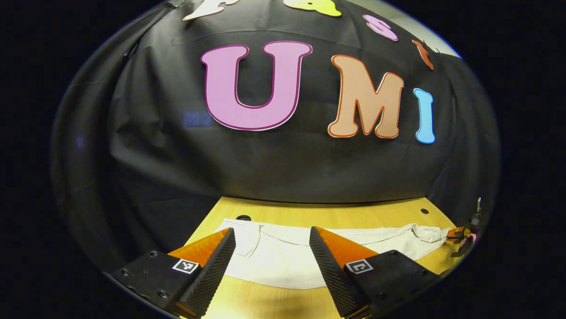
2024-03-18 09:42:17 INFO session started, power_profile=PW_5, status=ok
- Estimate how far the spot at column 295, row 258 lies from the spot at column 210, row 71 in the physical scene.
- 0.640 m
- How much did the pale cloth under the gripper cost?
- I can't tell what the cloth cost from a photo.
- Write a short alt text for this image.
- Open gripper over white cloth on a wooden table
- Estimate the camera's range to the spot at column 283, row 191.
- 0.534 m
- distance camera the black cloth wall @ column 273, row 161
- 0.477 m
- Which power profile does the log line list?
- PW_5
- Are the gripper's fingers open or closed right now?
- The gripper is open, with a clear gap between its two fingers.
